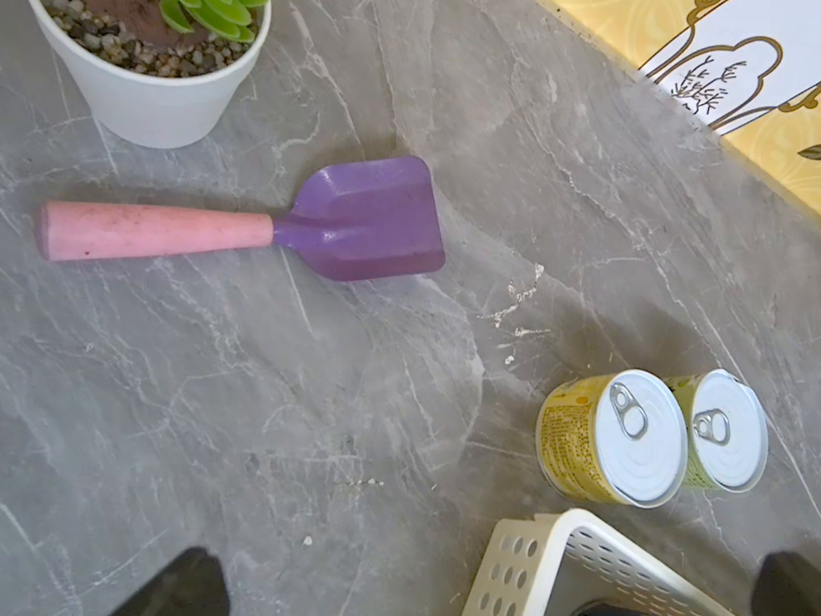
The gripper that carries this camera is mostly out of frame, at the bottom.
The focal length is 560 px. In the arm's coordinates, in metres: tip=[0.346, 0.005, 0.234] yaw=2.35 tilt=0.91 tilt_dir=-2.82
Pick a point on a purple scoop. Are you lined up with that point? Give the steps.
Purple scoop: at (360, 219)
Where the gripper would land if it went straight down: (260, 504)
Offset right in the image ≈ 0.039 m
Offset up in the image ≈ 0.149 m
Image right, in the arm's axes = (cos(yaw), sin(yaw)) = (cos(2.35), sin(2.35)) = (-0.703, 0.711)
Image up, in the arm's axes = (-sin(yaw), cos(yaw)) = (-0.711, -0.703)
Move = offset right × image right + offset up × image up = 0.039 × (-0.703, 0.711) + 0.149 × (-0.711, -0.703) = (-0.133, -0.077) m
Goal = tip + move = (0.346, 0.005) + (-0.133, -0.077) = (0.213, -0.072) m
Length of the move = √((-0.133)² + (-0.077)²) = 0.154 m
Lined up (within 0.02 m)? 0.154 ≥ 0.02, so no
